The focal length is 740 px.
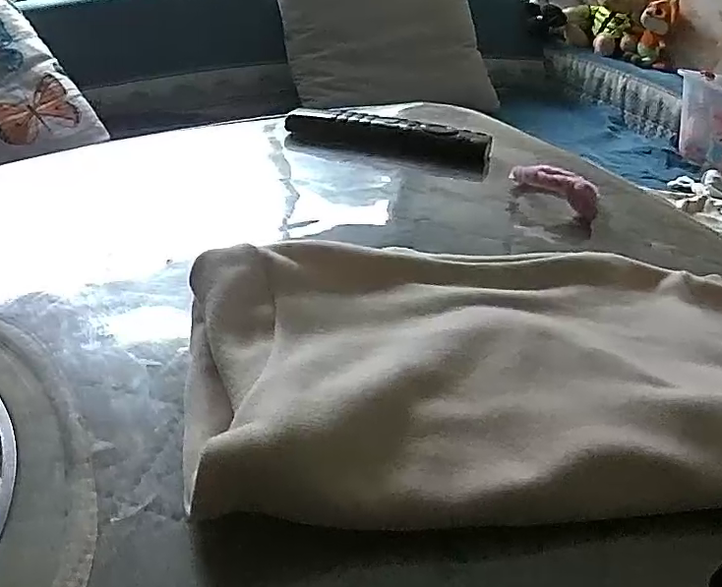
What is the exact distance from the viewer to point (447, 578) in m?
0.206

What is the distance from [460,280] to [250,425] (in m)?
0.152

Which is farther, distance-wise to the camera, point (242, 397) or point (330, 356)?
point (330, 356)

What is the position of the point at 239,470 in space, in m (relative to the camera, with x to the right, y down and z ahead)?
(-0.034, 0.049, 0.198)

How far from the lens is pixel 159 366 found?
0.289m

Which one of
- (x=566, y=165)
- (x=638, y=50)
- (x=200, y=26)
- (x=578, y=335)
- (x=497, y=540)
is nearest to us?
(x=497, y=540)

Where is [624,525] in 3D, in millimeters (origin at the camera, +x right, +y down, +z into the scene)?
(93, 75, 232)

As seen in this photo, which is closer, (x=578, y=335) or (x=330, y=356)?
(x=330, y=356)

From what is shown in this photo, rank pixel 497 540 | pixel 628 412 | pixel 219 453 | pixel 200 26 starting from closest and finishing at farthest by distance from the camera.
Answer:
pixel 219 453 → pixel 497 540 → pixel 628 412 → pixel 200 26

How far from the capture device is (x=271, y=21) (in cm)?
189.8

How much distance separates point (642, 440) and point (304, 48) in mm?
1812

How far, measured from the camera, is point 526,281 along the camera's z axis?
336mm

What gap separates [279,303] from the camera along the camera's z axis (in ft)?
0.944

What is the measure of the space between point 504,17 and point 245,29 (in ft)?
2.767

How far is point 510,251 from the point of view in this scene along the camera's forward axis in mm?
421

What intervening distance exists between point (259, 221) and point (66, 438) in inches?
8.28

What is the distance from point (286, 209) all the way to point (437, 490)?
26.3cm

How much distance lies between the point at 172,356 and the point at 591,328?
0.178m

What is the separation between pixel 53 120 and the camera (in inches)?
56.01

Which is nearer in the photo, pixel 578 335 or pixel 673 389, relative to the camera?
pixel 673 389

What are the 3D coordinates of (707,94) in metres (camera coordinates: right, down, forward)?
(0.898, -0.558, 1.708)

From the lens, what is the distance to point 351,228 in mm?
427

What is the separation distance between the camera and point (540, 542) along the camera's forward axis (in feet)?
0.728
